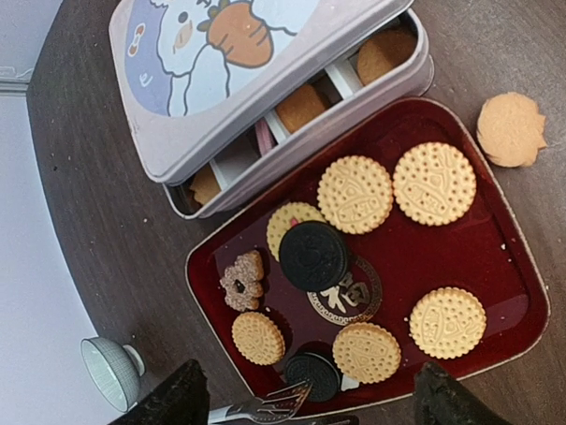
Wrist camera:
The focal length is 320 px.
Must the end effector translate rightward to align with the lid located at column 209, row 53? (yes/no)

no

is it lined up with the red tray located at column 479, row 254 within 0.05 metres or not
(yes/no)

no

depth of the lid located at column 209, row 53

Estimated at 0.148 metres.

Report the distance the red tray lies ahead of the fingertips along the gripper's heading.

Estimated 0.082 metres.

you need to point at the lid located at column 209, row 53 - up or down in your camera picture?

Go up to aim at the lid located at column 209, row 53.

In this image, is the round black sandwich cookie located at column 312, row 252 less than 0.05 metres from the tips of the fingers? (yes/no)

no

